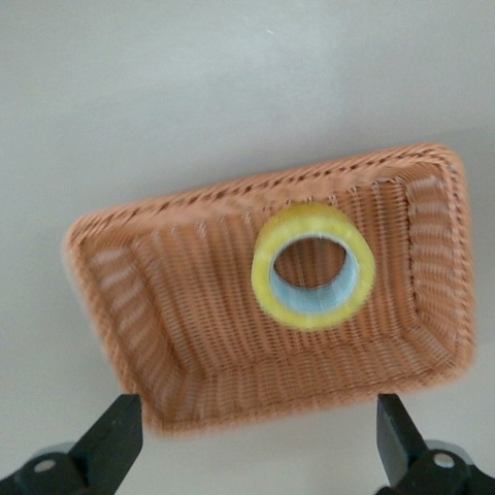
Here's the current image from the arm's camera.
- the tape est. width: 11.2 centimeters
